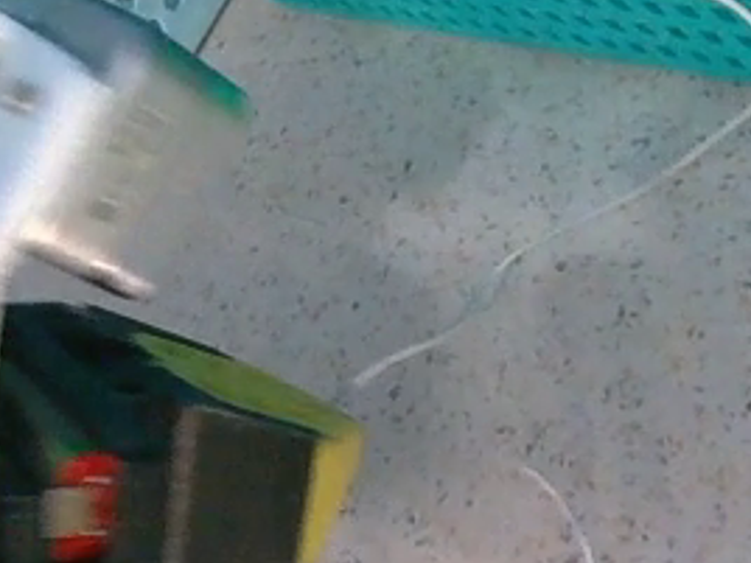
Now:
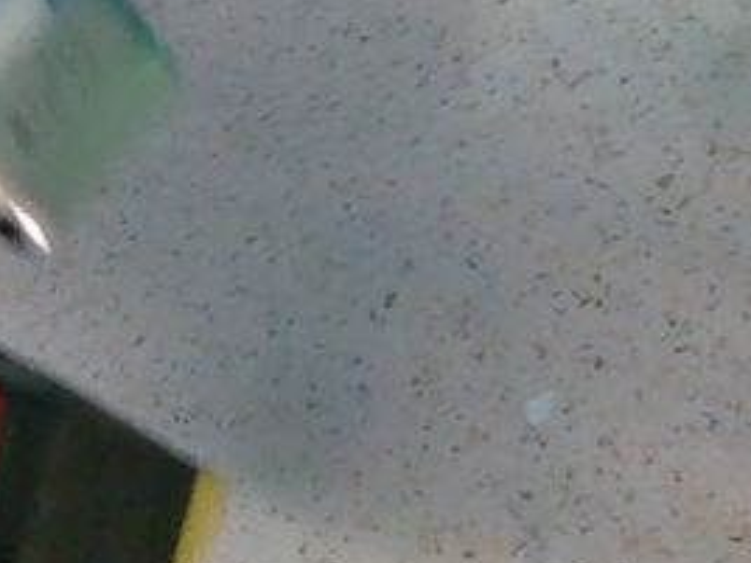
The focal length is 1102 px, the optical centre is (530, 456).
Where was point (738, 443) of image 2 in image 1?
out of view
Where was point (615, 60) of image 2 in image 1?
[346, 289]
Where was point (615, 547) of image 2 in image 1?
out of view
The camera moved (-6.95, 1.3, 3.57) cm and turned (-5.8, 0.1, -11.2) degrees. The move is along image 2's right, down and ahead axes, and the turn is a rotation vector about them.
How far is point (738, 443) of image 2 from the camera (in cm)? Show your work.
In image 1: out of view, so can't triangulate
Depth ~ 25.8 cm
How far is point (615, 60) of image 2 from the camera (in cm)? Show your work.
In image 1: (346, 289)
Lens distortion: small
Corrected for the turn = (346, 289) rotated by (5.8, -0.1, 11.2) degrees = (388, 139)
Shift in x = 388 - 615 = -227 px
Pixels from centre = 388 - 530 = -142 px
Depth = (focal length * move right - pixels from centre * move ahead) / shift = (1102 * (-6.95) - (-142) * 3.57) / (-227) = (-7658.9 - (-506.94)) / (-227) = -7151.96 / (-227) = 31.5 cm
